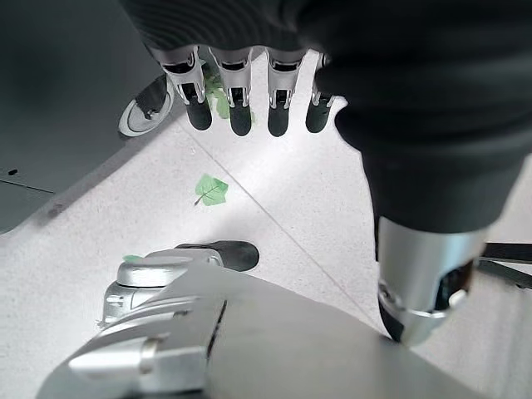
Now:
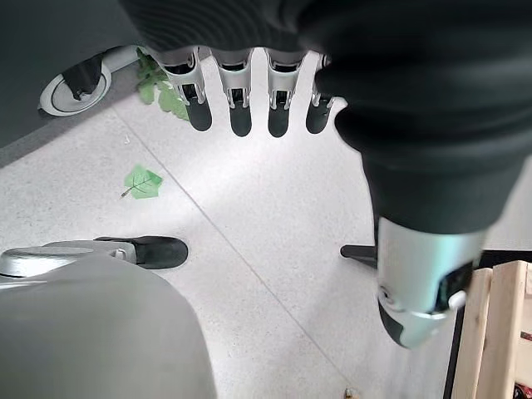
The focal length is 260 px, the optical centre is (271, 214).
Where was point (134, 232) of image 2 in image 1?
[209, 237]
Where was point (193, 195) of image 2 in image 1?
[258, 198]
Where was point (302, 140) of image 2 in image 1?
hidden
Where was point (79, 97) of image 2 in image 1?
[150, 117]
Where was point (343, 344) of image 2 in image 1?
[430, 348]
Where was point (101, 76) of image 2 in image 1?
[167, 94]
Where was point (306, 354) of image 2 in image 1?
hidden
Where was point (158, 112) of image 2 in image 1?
[217, 120]
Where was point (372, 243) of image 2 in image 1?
hidden
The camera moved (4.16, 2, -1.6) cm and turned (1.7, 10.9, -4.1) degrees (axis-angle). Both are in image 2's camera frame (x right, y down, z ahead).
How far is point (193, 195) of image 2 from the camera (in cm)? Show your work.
Same point in image 1: (258, 198)
Lens distortion: small
Corrected for the turn = (258, 198) rotated by (-1.7, -10.9, 4.1) degrees = (208, 203)
Shift in x = 208 - 193 = 15 px
Pixels from centre = 208 - 271 = -63 px
Depth = (focal length × move right - pixels from centre × move ahead) / shift = (260 × 4.16 - (-63) × (-1.6)) / 15 = (1081.6 - 100.8) / 15 = 980.8 / 15 = 65.4 cm
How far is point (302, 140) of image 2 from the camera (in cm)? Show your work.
Same point in image 1: hidden, so can't triangulate
Depth by eye ≈ 79.2 cm
